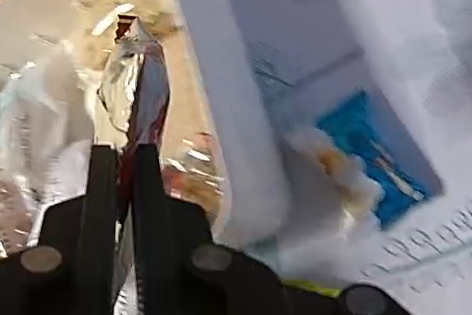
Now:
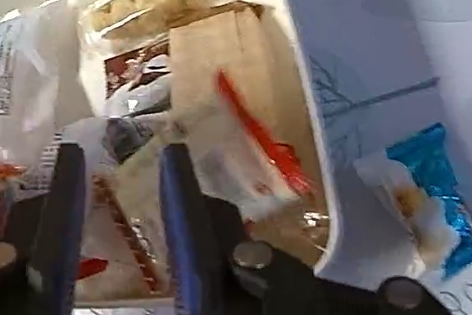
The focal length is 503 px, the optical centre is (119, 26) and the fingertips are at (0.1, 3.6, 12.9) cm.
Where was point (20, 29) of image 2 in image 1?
[31, 78]
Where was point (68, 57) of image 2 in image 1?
[73, 92]
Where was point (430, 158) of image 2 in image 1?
[346, 121]
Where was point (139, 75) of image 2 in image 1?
[123, 97]
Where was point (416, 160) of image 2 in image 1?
[336, 125]
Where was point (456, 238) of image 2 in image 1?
[379, 190]
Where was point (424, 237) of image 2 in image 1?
[349, 194]
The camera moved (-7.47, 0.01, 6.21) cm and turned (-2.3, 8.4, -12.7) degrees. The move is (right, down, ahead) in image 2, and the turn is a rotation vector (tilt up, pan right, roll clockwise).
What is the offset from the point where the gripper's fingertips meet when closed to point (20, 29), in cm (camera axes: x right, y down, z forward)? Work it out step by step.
Same point in image 1: (31, 78)
Lens distortion: small
Corrected for the turn = (31, 78) rotated by (2.3, -8.4, 12.7) degrees = (-54, 30)
Disparity in x = -54 - 20 = -74 px
Pixels from centre = -54 - 119 = -173 px
Depth = (focal length * move right - pixels from centre * move ahead) / disparity = (503 * (-7.47) - (-173) * 6.21) / (-74) = (-3757.41 - (-1074.33)) / (-74) = -2683.08 / (-74) = 36.3 cm
Right of the camera: about -7.3 cm
Down from the camera: about 0.3 cm
Offset = (right, down, depth) - fingertips = (-7.3, 0.3, 36.3) - (0.1, 3.6, 12.9) = (-7.4, -3.3, 23.4) cm
Between the fingers? no
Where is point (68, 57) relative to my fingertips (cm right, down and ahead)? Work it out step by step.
Same point in image 1: (73, 92)
Lens distortion: small
Corrected for the turn = (73, 92) rotated by (2.3, -8.4, 12.7) degrees = (-14, 53)
Disparity in x = -14 - 68 = -82 px
Pixels from centre = -14 - 119 = -133 px
Depth = (focal length * move right - pixels from centre * move ahead) / disparity = (503 * (-7.47) - (-133) * 6.21) / (-82) = (-3757.41 - (-825.93)) / (-82) = -2931.48 / (-82) = 35.7 cm
Right of the camera = (x - centre x) * depth / focal length = (68 - 119) * 35.7 / 503 = -3.6 cm
Down from the camera = (y - centre y) * depth / focal length = (57 - 26) * 35.7 / 503 = 2.2 cm
Offset = (right, down, depth) - fingertips = (-3.6, 2.2, 35.7) - (0.1, 3.6, 12.9) = (-3.7, -1.4, 22.8) cm
Between the fingers? no
